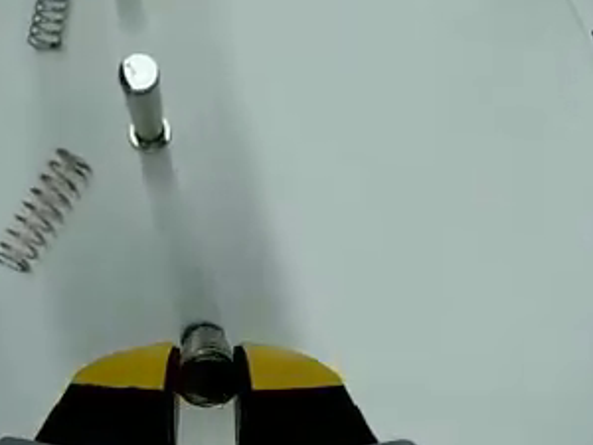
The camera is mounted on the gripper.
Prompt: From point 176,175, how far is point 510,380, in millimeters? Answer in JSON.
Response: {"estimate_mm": 196}

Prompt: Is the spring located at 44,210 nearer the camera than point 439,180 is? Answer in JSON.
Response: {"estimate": true}

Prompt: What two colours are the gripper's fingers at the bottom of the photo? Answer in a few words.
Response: Yellow and black

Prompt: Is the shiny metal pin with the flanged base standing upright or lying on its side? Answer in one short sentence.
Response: The metal pin is standing upright.

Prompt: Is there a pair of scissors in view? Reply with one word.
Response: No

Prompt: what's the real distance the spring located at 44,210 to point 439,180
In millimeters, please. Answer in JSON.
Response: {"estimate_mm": 171}

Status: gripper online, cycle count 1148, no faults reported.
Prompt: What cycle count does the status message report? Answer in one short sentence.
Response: The reported cycle count is 1148.

